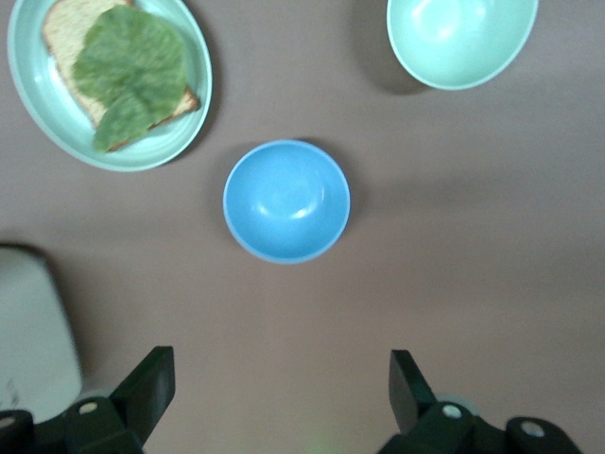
### Give me the depth of the blue bowl near (285,200).
435 mm or so.

### I'm about to grab the blue bowl near (285,200). How wide is it?
Around 137 mm across.

### Is the sandwich near (130,71) or the toaster near (33,331) the nearer one?
The sandwich is nearer.

